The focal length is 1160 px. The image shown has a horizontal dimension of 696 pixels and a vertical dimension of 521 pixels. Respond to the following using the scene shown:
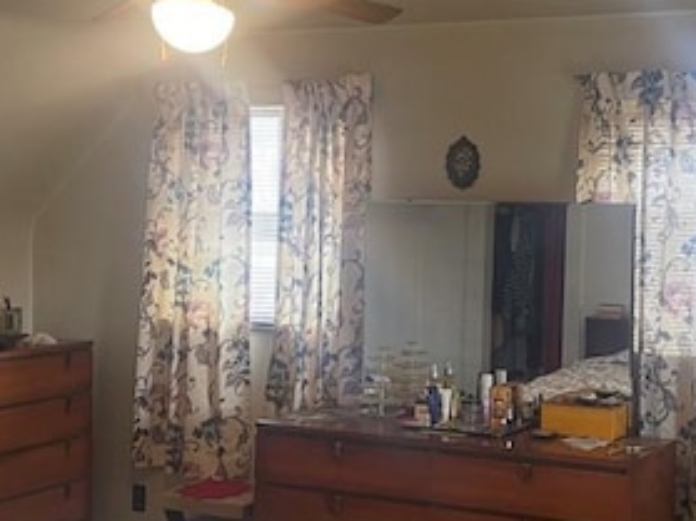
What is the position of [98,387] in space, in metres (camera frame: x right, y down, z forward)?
(-1.12, 0.58, 5.54)

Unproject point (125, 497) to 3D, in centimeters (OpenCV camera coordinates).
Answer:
(-98, 106, 547)

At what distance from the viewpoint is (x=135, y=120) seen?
17.5ft

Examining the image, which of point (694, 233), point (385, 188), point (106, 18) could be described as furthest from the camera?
point (385, 188)

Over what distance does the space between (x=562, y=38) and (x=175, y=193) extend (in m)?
1.80

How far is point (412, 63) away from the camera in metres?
4.65

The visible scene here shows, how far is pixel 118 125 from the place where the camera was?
539 cm

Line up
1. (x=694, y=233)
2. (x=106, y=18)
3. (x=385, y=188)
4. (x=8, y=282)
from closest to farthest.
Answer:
(x=106, y=18) < (x=694, y=233) < (x=385, y=188) < (x=8, y=282)

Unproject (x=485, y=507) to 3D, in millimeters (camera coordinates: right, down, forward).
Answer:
(465, 834, 3931)

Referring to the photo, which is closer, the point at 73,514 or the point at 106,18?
the point at 106,18

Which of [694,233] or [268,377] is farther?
[268,377]

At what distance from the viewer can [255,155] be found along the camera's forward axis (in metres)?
5.06

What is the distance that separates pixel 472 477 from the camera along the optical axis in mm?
3959

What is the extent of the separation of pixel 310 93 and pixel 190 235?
0.81m

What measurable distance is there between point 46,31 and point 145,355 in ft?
4.73

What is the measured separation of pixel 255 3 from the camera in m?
4.20

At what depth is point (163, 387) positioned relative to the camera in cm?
519

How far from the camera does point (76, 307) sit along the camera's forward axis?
557 cm

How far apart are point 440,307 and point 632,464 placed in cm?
108

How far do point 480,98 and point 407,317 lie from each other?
35.6 inches

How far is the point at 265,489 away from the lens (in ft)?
14.4

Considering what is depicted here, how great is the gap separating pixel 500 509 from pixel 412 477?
341 mm
